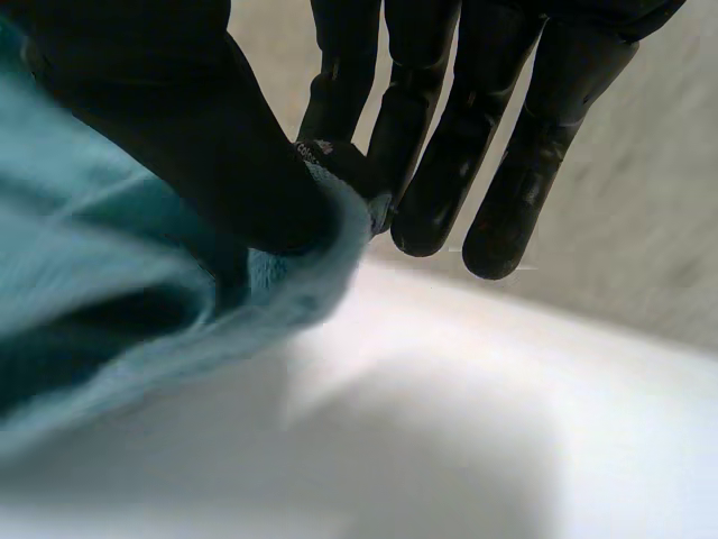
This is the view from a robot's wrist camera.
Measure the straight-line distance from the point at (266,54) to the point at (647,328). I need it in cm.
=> about 60.3 centimeters
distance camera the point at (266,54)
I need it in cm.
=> about 64.5 centimeters
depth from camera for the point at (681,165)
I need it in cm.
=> about 42.0 centimeters
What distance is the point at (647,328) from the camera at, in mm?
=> about 448 millimeters
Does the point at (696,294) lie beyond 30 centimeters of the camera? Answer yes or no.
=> yes
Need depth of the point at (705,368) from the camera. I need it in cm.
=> about 39.6 centimeters
